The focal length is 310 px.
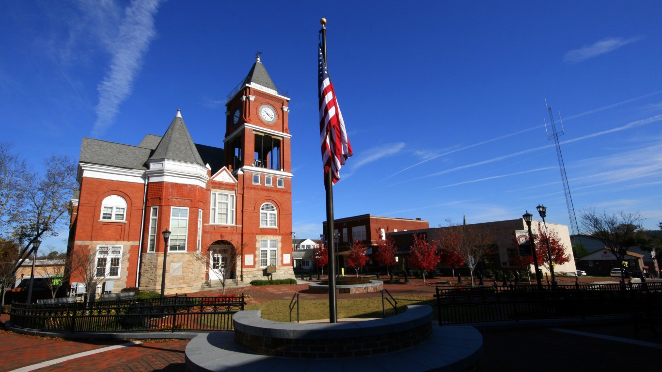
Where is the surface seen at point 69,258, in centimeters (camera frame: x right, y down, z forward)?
(-1871, 521, 2245)

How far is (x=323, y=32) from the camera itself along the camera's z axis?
8.23m

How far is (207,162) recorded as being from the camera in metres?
35.9

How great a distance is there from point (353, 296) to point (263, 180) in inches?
694

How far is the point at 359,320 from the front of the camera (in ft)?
23.7

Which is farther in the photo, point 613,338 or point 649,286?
point 649,286

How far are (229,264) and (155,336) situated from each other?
15.8 meters

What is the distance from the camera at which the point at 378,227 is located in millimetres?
51938

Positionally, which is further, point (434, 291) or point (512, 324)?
point (434, 291)

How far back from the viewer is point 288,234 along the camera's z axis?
34.2 meters

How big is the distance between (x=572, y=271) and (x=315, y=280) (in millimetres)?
31784

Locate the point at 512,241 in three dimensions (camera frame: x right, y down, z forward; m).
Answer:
(19.92, 6.16, 34.59)

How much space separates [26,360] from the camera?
28.9ft

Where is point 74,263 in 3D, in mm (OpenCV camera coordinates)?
(-17915, 5407, 21984)

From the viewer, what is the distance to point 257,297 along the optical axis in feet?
70.8

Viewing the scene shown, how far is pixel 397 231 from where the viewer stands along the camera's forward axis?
54.8 meters

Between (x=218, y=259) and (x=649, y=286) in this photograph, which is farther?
(x=218, y=259)

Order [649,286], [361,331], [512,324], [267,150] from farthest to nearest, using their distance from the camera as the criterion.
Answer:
[267,150] > [649,286] > [512,324] > [361,331]

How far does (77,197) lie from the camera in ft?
121

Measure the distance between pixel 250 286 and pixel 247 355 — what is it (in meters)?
24.1

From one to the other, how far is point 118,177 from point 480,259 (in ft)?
121

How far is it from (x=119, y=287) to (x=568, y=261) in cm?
4443

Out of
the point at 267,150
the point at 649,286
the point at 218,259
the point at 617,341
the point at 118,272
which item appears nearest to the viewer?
the point at 617,341
